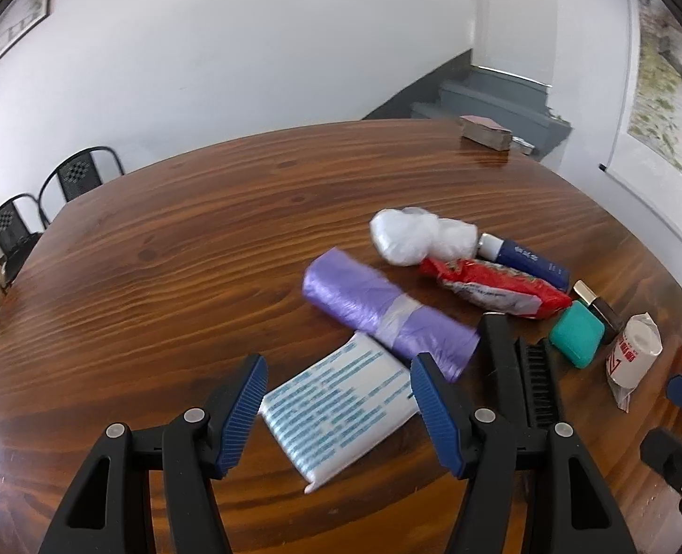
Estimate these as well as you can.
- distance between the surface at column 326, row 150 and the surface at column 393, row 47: 155.9 centimeters
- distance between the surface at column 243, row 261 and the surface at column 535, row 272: 24.0 centimeters
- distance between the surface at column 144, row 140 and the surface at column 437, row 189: 174.4 centimeters
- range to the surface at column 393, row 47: 133.7 centimeters
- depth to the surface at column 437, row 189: 32.4 centimeters
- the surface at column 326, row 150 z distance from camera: 42.3 centimeters
